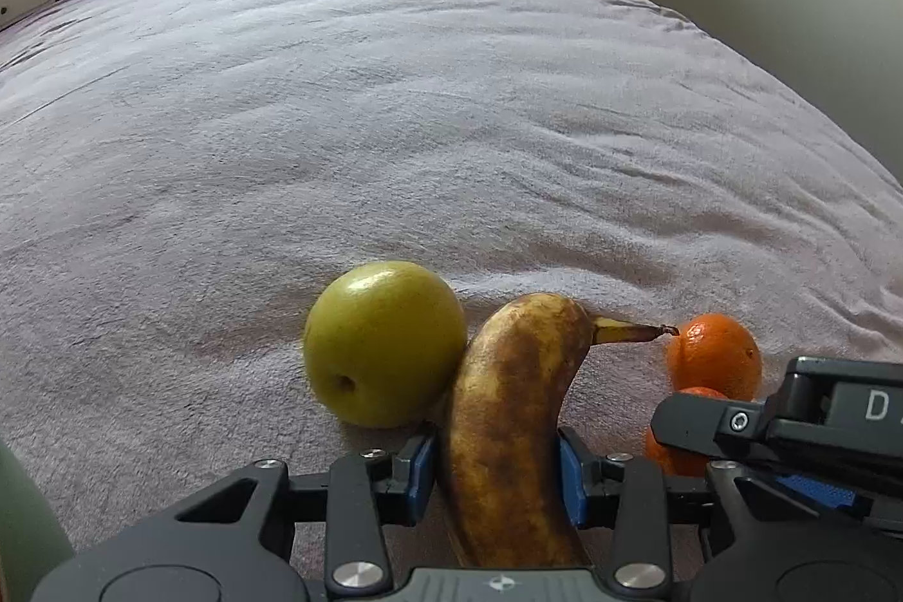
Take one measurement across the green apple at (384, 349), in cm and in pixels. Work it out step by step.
Physical span ~ 5.9 cm
Endpoints: (384, 261), (384, 429)
Apparent span = 429 - 261 = 168 px
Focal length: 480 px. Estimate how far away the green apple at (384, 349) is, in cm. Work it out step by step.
Depth = focal length * physical span / apparent span = 480 * 5.9 / 168 = 16.9 cm
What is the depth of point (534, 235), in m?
0.257
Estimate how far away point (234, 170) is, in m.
0.263
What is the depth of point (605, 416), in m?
0.199
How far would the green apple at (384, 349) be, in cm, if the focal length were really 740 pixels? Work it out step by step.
Depth = focal length * physical span / apparent span = 740 * 5.9 / 168 = 26.0 cm
